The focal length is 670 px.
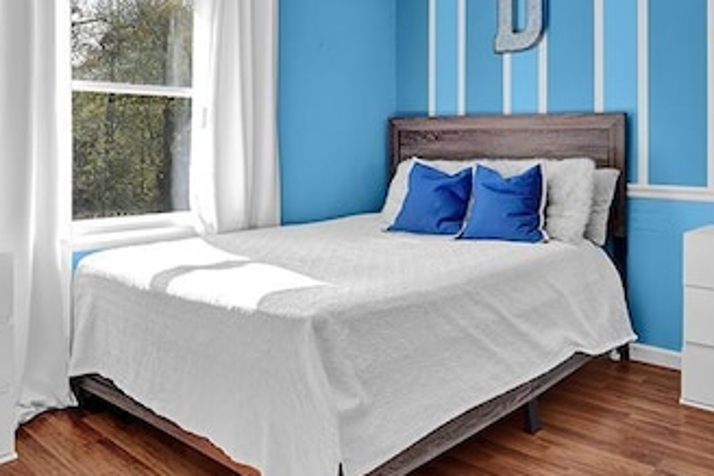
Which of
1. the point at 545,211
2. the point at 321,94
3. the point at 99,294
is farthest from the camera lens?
the point at 321,94

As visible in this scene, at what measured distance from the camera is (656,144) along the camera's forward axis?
3357 millimetres

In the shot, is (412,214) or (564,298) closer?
(564,298)

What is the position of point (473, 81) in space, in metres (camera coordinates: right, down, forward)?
(0.73, -0.99, 4.08)

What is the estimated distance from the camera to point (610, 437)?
2674 millimetres

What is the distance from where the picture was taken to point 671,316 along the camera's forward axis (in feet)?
11.2

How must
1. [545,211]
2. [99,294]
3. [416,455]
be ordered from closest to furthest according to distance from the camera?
[416,455], [99,294], [545,211]

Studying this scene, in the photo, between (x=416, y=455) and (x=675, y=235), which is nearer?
(x=416, y=455)

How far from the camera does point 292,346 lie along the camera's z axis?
1936 millimetres

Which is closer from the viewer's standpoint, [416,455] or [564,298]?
[416,455]

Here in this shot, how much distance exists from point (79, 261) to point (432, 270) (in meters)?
1.60

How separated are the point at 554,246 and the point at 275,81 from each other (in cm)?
178

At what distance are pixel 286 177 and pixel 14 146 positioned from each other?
1.56 m

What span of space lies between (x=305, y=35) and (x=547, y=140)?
157 cm

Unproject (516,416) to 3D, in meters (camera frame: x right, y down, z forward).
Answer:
(0.69, 0.74, 2.93)

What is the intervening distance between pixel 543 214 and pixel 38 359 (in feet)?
7.71

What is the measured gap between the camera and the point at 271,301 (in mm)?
2089

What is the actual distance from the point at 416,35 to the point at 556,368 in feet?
8.05

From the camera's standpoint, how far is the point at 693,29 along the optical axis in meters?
3.15

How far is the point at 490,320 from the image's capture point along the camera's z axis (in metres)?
2.49

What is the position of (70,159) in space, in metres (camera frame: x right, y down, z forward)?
(-1.25, -0.35, 2.99)

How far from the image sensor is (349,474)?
1907 millimetres

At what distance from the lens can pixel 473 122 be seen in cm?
405
